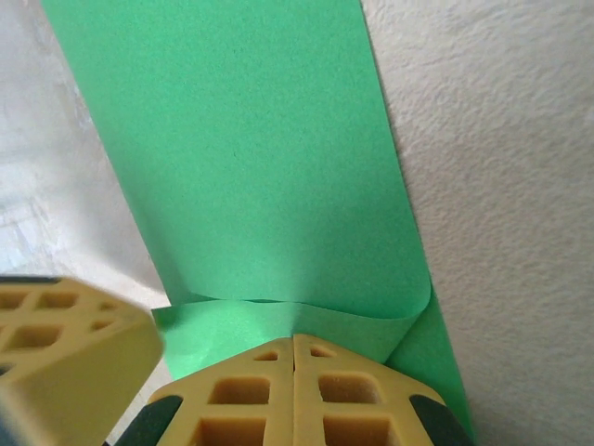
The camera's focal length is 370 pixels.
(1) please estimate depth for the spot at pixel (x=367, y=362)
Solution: roughly 0.075 m
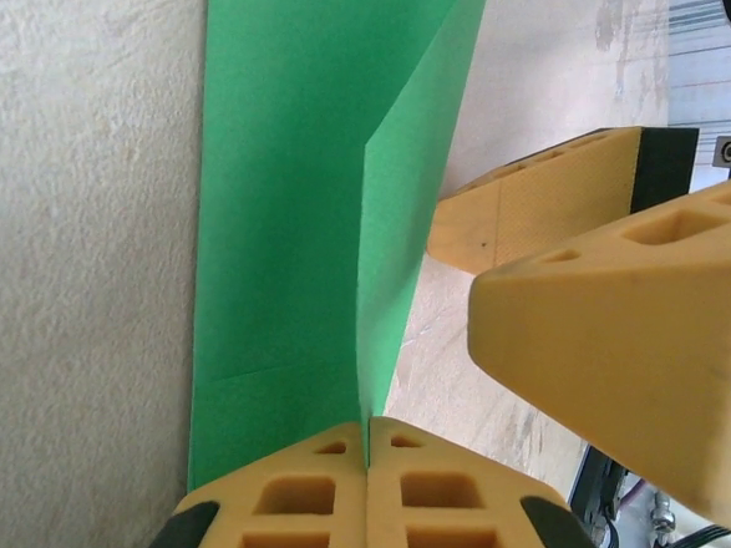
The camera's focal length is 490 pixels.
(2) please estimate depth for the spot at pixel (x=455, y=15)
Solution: roughly 0.135 m
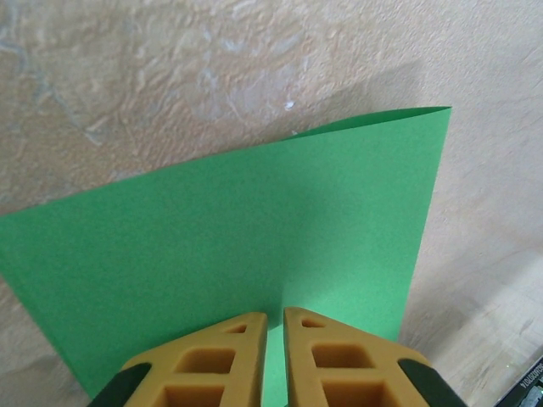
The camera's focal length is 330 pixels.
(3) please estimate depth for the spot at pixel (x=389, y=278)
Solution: roughly 0.116 m
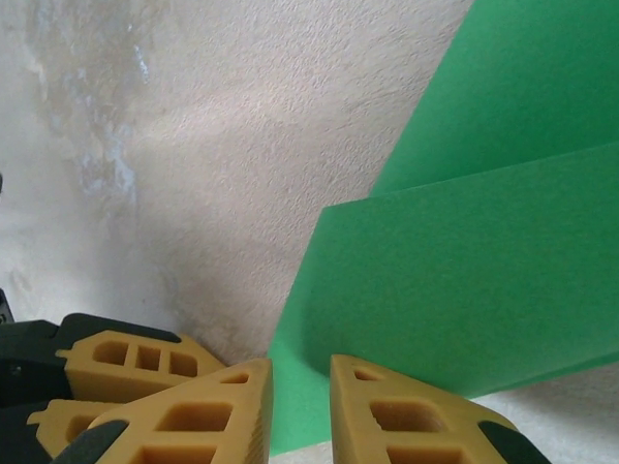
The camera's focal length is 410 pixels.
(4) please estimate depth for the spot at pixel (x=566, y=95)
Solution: roughly 0.064 m
